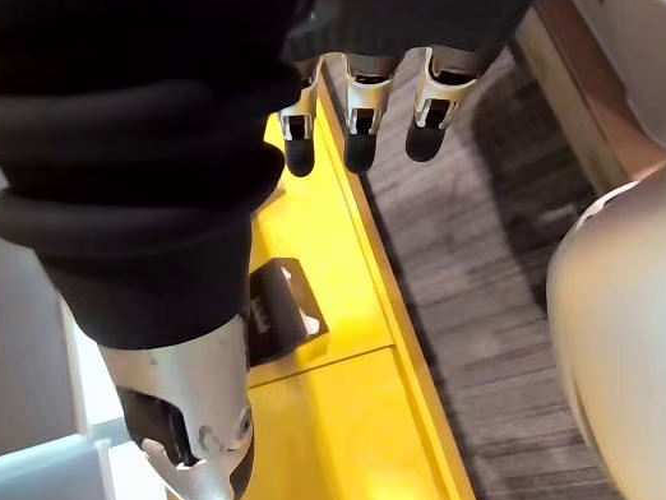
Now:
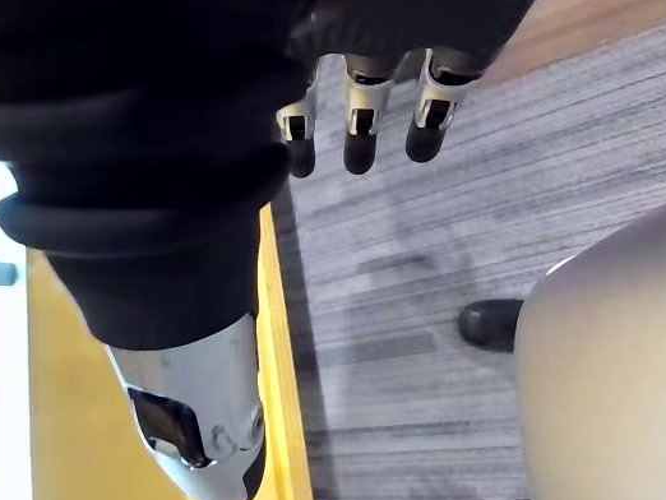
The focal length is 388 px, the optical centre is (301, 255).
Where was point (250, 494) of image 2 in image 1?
on the gripper
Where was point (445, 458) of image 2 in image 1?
out of view
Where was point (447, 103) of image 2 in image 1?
on the gripper
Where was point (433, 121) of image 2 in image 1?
on the gripper
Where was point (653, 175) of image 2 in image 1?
out of view
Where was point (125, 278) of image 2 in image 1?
on the gripper
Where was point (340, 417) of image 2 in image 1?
out of view
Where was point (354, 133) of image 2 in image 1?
on the gripper
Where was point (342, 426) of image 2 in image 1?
out of view
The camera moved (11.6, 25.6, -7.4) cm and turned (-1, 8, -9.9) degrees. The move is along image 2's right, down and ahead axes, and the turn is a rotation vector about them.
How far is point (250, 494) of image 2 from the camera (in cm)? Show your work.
Same point in image 1: it moves with the camera, so can't triangulate
Estimated depth ≈ 8.4 cm
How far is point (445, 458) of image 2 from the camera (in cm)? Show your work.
Same point in image 1: out of view, so can't triangulate
Estimated depth ≈ 56.4 cm
